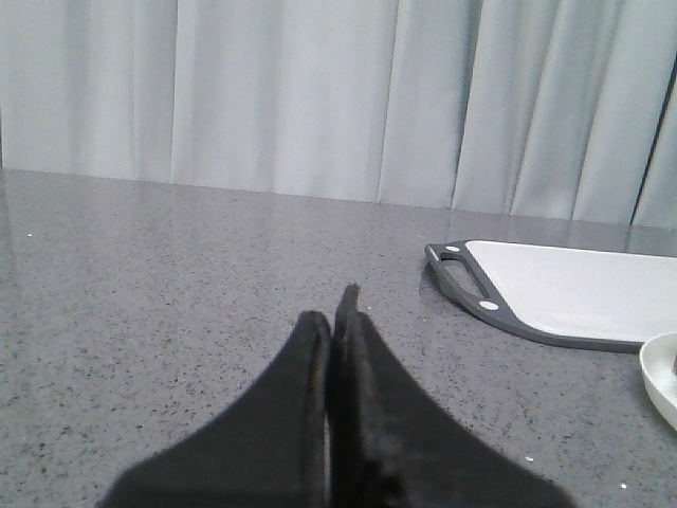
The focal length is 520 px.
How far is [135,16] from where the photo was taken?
71.7 cm

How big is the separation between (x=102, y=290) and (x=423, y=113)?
0.52m

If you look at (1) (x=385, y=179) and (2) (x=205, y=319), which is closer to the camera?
(2) (x=205, y=319)

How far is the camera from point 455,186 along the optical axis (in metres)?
0.80

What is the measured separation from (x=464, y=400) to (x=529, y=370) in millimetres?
66

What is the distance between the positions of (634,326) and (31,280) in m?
0.48

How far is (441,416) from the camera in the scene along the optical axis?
0.08 m

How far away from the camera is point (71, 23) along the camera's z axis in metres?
0.72

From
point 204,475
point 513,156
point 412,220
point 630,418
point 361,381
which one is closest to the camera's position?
point 204,475

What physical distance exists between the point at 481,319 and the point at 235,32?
53.0cm

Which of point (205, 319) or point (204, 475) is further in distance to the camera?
point (205, 319)

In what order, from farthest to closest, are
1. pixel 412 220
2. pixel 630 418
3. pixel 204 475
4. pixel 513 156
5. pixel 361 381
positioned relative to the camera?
1. pixel 513 156
2. pixel 412 220
3. pixel 630 418
4. pixel 361 381
5. pixel 204 475

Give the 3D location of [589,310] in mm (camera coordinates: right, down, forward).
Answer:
(212, 68, 442)

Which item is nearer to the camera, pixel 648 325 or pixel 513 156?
pixel 648 325

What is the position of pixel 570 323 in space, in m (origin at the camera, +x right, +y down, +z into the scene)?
(0.183, 0.073, 0.414)

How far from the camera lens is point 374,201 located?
80.1 centimetres

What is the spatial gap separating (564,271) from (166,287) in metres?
0.39

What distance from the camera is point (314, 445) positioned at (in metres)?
0.07

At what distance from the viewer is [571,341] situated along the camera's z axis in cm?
38.4

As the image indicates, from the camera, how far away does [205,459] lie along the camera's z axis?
62 millimetres

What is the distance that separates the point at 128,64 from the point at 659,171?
0.80 m

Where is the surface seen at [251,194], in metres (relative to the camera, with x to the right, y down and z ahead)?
(-0.133, -0.055, 0.780)

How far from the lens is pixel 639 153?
2.554ft
